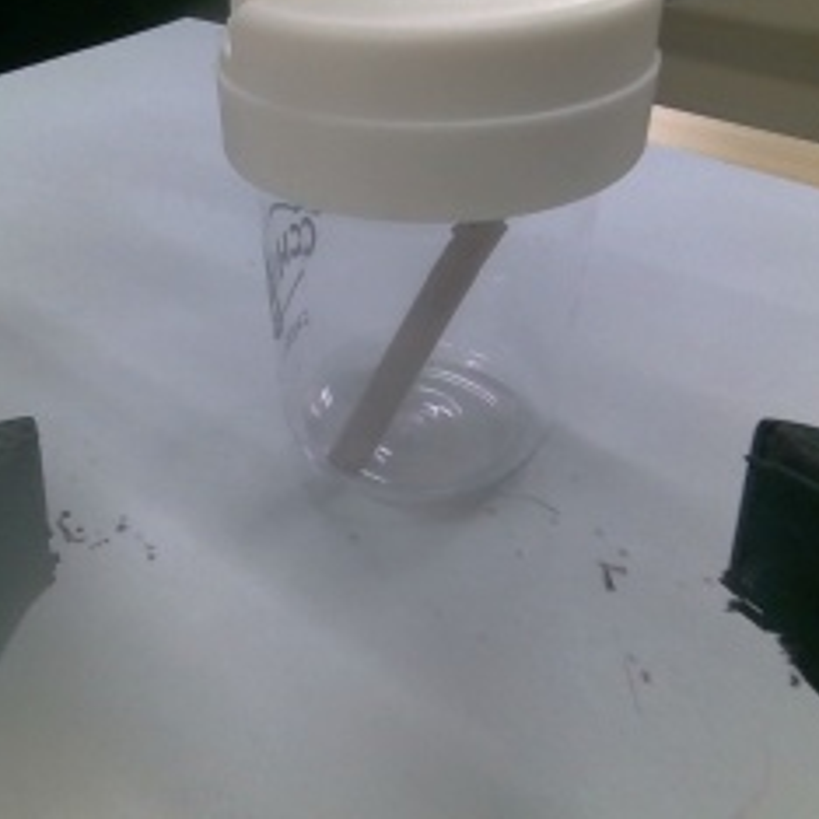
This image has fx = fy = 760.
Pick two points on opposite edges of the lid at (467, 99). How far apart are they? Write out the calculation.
Physical size ≈ 7.3 cm
Edge pixels: (222, 99), (652, 99)
Size in pixels = 652 - 222 = 430 px
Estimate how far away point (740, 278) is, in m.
0.26
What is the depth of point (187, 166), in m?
0.36
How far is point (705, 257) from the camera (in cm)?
27.6
